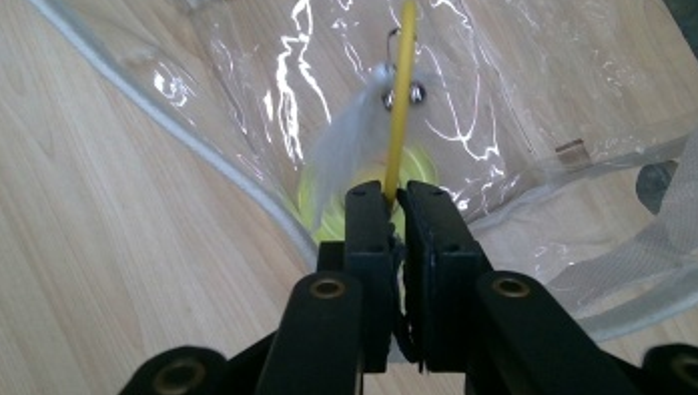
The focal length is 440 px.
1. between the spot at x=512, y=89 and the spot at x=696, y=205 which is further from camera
the spot at x=512, y=89
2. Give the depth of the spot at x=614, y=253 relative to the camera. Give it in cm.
16.8 cm
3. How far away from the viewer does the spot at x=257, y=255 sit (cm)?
30.4 cm
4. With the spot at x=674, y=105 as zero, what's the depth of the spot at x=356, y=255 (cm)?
-26.0 cm
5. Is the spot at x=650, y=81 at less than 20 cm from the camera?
no
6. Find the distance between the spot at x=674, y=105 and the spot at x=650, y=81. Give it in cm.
2.8 cm
